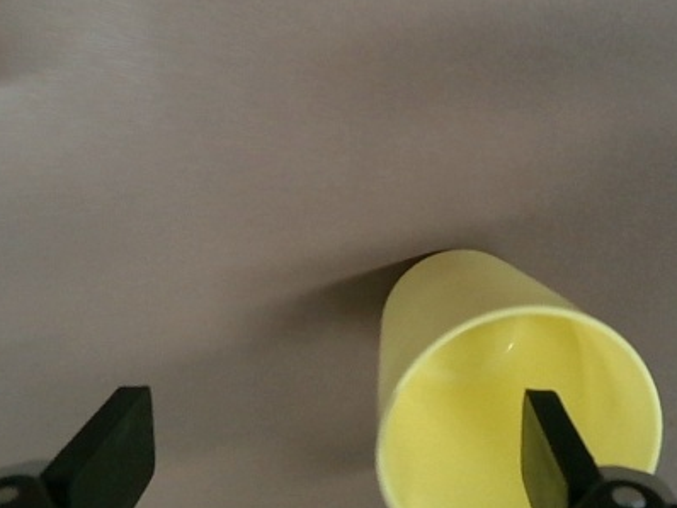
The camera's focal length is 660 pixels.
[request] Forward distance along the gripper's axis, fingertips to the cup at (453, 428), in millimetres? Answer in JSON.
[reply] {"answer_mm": 51}
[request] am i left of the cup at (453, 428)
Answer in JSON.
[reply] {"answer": true}
